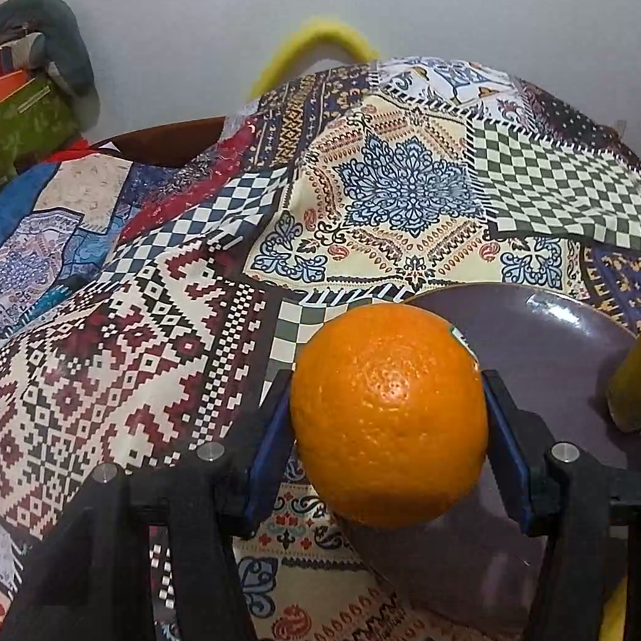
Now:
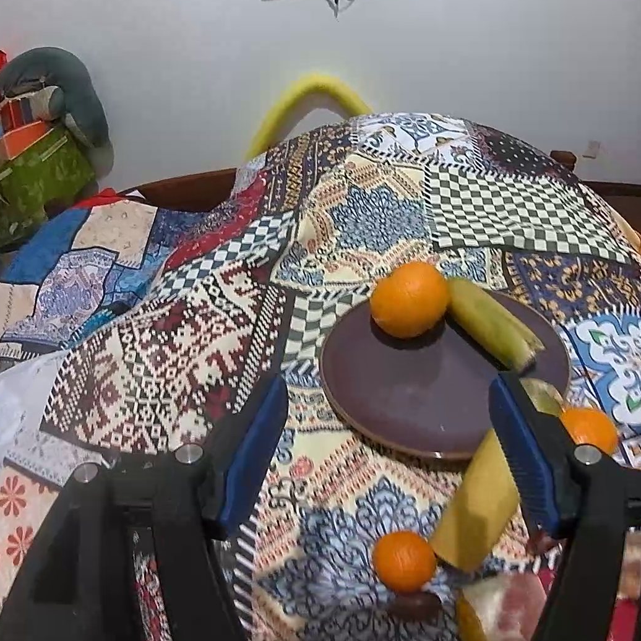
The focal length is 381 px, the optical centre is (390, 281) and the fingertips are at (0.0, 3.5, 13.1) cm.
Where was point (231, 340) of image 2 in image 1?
[169, 385]
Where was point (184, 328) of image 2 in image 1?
[102, 356]
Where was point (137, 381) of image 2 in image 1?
[41, 434]
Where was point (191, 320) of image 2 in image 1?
[112, 342]
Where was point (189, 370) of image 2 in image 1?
[104, 433]
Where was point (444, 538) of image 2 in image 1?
out of view
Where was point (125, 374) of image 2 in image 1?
[26, 422]
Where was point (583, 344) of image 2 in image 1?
out of view
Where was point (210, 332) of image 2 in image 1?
[137, 368]
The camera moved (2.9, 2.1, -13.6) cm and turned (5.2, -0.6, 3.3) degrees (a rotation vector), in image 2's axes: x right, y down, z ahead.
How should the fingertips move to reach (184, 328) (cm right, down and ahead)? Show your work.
In image 1: (102, 356)
Lens distortion: too large to triangulate
Depth by eye: about 28.8 cm
Right of the camera: about -17.5 cm
Down from the camera: about 4.0 cm
From the fingertips = (right, down, depth) - fingertips = (-17.5, 4.0, 28.8) - (0.0, 3.5, 13.1) = (-17.5, 0.5, 15.7) cm
Would the fingertips close on that exact spot? no
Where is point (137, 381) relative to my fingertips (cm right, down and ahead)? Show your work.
In image 1: (41, 434)
Lens distortion: too large to triangulate
Depth by eye: about 25.3 cm
Right of the camera: about -20.7 cm
Down from the camera: about 8.2 cm
From the fingertips = (right, down, depth) - fingertips = (-20.7, 8.2, 25.3) - (0.0, 3.5, 13.1) = (-20.7, 4.7, 12.2) cm
Would the fingertips close on that exact spot? no
